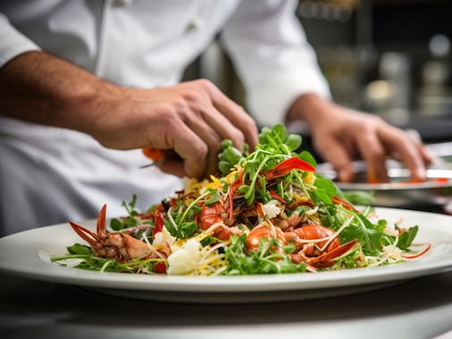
(1) Camera-to-spot at pixel (30,21) range?
Solution: Approximately 1038 mm.
(2) is the spot at pixel (415,176) nearer to camera compared to the salad on plate at (246,224)
Reply YES or NO.
Solution: NO.
(3) i need the depth for the spot at pixel (288,190)
Solution: Approximately 730 mm.
(4) Is the separation between the spot at pixel (265,200) and the camera under 340 mm? Reply YES or NO.
Solution: NO.
(5) If I drew a straight line from the spot at pixel (415,176) to the salad on plate at (246,224), how long would it be?
Solution: Approximately 364 mm.
